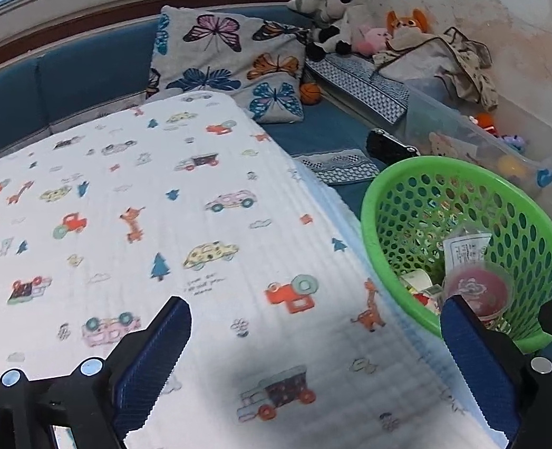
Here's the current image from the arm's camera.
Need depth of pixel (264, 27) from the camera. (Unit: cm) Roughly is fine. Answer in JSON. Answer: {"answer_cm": 107}
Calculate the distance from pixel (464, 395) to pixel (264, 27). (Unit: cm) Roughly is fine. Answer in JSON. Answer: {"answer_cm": 126}
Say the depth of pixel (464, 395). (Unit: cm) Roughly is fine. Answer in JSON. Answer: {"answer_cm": 18}
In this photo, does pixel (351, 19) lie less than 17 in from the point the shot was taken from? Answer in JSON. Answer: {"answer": false}
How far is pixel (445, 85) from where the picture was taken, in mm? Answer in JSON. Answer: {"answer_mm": 797}
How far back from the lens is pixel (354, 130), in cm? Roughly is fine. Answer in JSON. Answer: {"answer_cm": 105}
